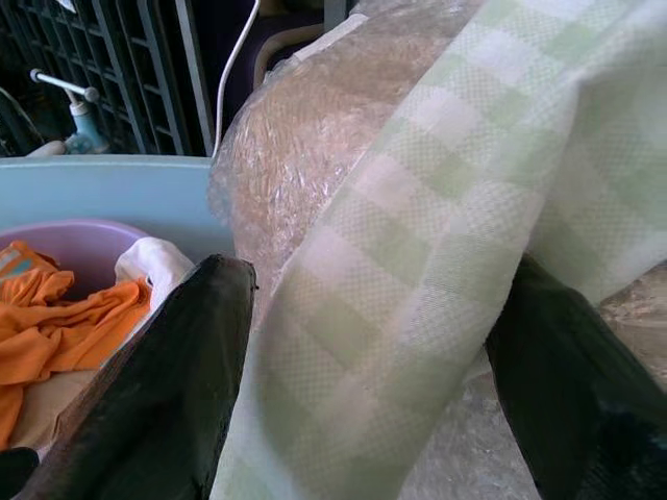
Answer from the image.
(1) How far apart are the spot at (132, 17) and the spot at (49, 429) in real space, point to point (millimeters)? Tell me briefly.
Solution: The spot at (132, 17) and the spot at (49, 429) sit about 960 millimetres from each other.
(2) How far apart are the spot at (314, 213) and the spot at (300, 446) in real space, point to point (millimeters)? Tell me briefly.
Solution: The spot at (314, 213) and the spot at (300, 446) sit about 62 millimetres from each other.
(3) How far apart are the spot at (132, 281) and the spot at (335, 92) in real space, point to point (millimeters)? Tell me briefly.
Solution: The spot at (132, 281) and the spot at (335, 92) sit about 404 millimetres from each other.
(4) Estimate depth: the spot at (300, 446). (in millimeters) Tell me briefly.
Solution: From the lens, the spot at (300, 446) is about 83 millimetres away.
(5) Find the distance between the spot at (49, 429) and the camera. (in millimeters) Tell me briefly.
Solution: The spot at (49, 429) is at a depth of 352 millimetres.
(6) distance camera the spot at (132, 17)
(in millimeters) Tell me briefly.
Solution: Measured from the camera, the spot at (132, 17) is 977 millimetres away.
